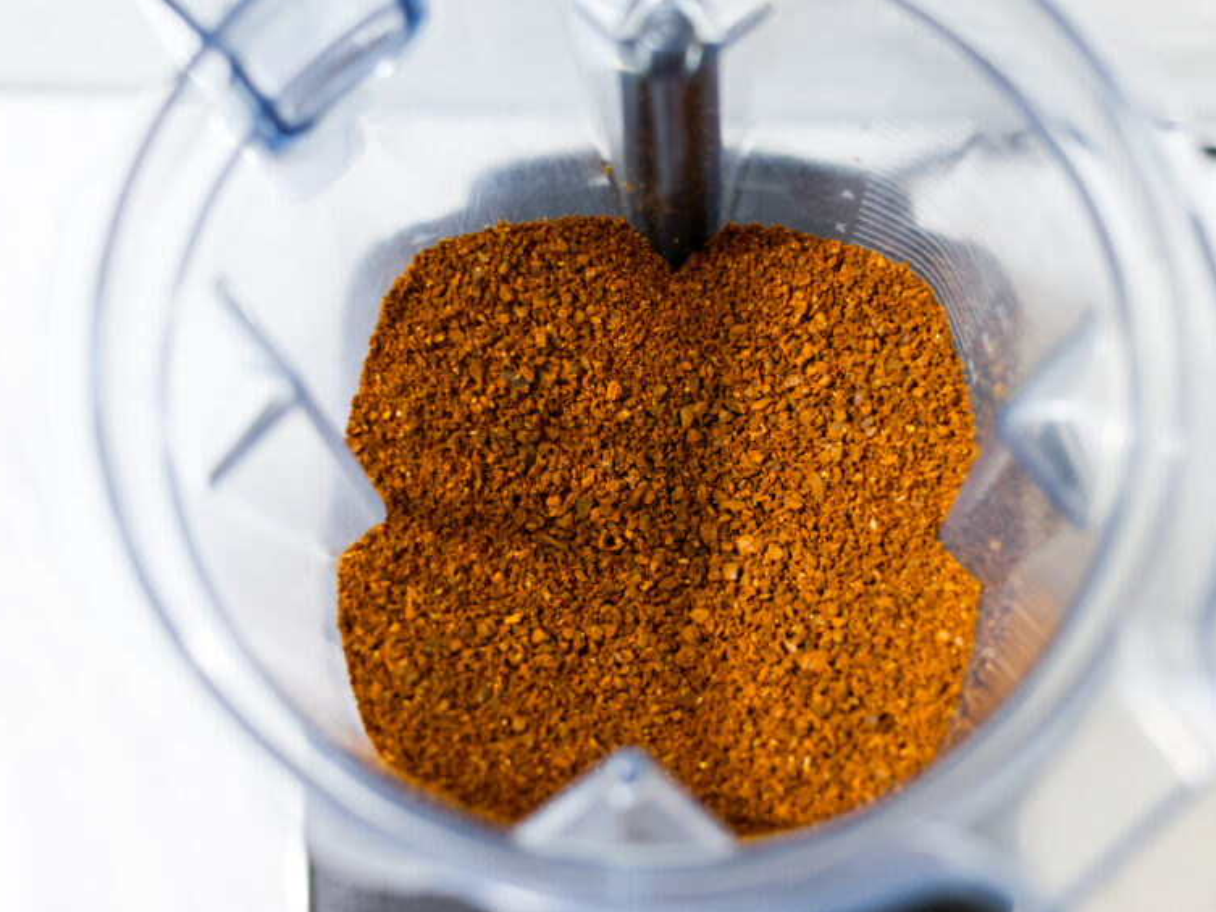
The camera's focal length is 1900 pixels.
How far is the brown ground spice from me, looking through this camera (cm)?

About 33.5 centimeters

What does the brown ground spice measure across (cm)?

About 10.5 centimeters

